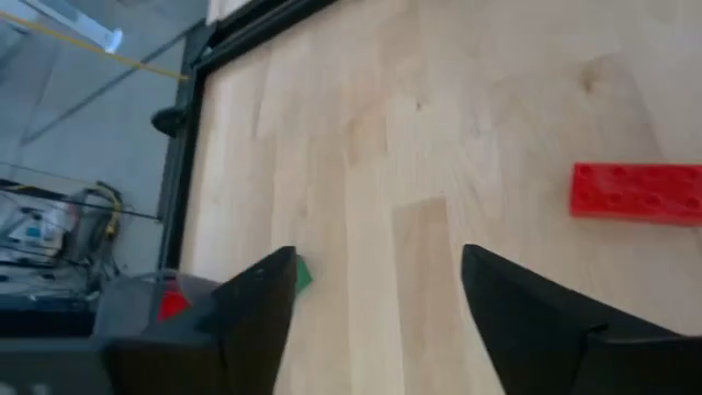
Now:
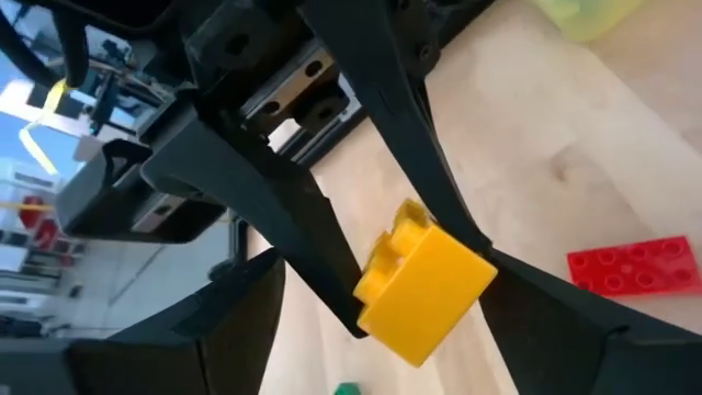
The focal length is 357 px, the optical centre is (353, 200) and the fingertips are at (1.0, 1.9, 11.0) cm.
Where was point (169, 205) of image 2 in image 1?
out of view
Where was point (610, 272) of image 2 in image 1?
[615, 188]
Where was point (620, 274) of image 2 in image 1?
[625, 192]
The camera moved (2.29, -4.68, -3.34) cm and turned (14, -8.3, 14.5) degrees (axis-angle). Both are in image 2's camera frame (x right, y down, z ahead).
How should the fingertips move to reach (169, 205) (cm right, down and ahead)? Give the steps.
Match in image 1: out of view, so can't triangulate
Estimated depth ≈ 13.1 cm
Right of the camera = (x - centre x) · depth / focal length = (169 - 353) · 13.1 / 357 = -6.8 cm
Down from the camera = (y - centre y) · depth / focal length = (205 - 200) · 13.1 / 357 = 0.2 cm
Offset = (right, down, depth) - fingertips = (-6.8, 0.2, 13.1) - (1.0, 1.9, 11.0) = (-7.8, -1.7, 2.1) cm
If I closed now, would that point be between the fingertips? no
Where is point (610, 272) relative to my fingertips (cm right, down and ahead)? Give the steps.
Match in image 1: (615, 188)
Lens distortion: small
Without the rotation = (615, 188) rotated by (-14, 8.3, -14.5) degrees = (702, 198)
Shift in x = 702 - 610 = 92 px
Pixels from centre = 702 - 353 = 349 px
Depth = (focal length · move right - pixels from centre · move ahead) / shift = (357 · 2.29 - 349 · (-3.34)) / 92 = (817.53 - (-1165.66)) / 92 = 1983.19 / 92 = 21.6 cm
Right of the camera ≈ 15.8 cm
Down from the camera ≈ 4.4 cm
Offset = (right, down, depth) - fingertips = (15.8, 4.4, 21.6) - (1.0, 1.9, 11.0) = (14.8, 2.5, 10.6) cm
If I closed now, would that point be between the fingertips? no
